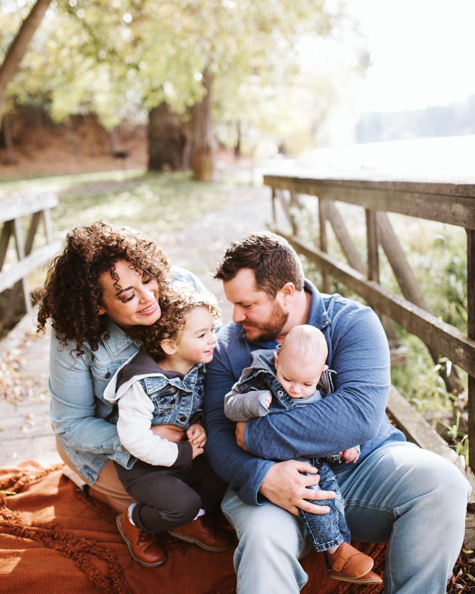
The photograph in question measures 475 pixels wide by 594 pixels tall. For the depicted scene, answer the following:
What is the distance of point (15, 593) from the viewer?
79.6 inches

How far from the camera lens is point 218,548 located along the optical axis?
2.25 m

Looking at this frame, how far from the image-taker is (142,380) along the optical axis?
216cm

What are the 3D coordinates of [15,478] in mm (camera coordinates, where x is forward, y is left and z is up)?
(2738, 1183, -965)

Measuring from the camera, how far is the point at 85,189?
55.1 feet

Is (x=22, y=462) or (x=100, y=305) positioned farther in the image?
(x=22, y=462)

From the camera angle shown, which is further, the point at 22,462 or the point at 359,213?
the point at 359,213

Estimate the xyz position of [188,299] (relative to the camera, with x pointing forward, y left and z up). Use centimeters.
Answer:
(229, 22, -1)

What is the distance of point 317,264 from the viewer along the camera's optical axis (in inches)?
197

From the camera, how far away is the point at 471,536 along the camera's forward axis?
2.15 meters

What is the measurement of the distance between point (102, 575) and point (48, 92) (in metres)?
32.6

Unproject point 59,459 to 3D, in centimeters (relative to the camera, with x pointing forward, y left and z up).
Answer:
(314, 108, -99)

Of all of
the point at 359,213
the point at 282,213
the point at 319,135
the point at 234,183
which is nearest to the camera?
the point at 359,213

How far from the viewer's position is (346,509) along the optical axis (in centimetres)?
200

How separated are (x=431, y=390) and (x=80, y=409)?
93.3 inches

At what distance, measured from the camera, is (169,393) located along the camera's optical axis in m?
2.24

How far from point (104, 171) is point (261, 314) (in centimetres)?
2891

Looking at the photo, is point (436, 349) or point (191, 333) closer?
point (191, 333)

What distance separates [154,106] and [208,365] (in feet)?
42.6

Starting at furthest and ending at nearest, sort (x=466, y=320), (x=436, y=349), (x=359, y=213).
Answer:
1. (x=359, y=213)
2. (x=466, y=320)
3. (x=436, y=349)

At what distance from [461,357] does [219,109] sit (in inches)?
753

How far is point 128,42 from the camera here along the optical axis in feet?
32.0

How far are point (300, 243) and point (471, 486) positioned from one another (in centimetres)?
379
